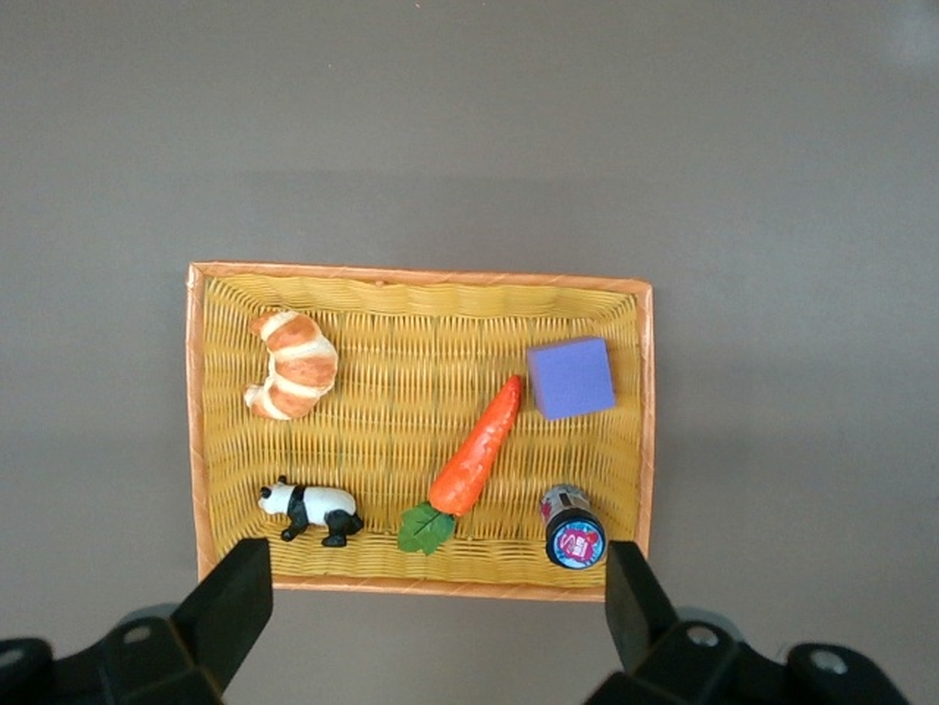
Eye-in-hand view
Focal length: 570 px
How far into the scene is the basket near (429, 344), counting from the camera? 54.1 centimetres.
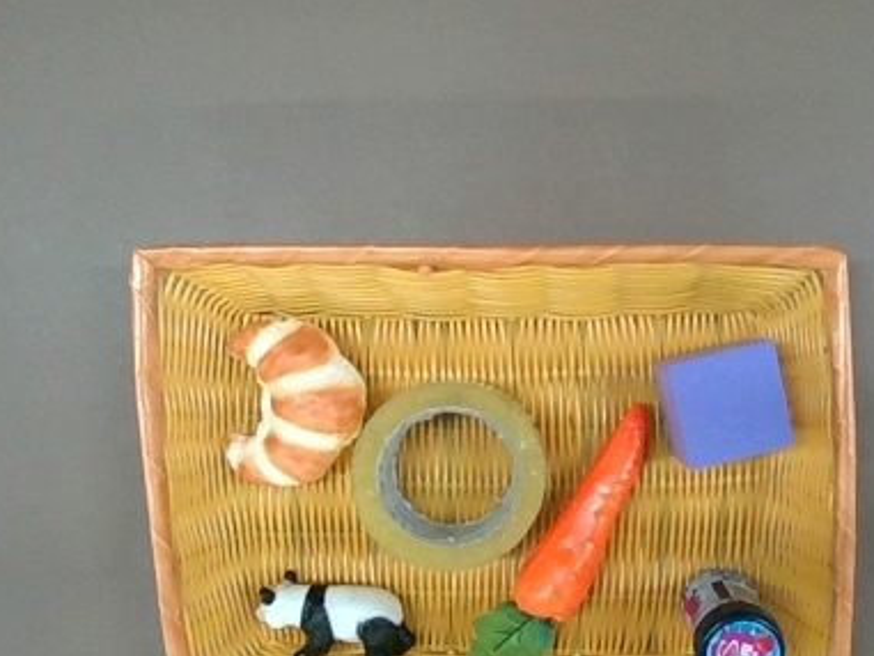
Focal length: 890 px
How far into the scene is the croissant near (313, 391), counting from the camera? 50.4 centimetres.
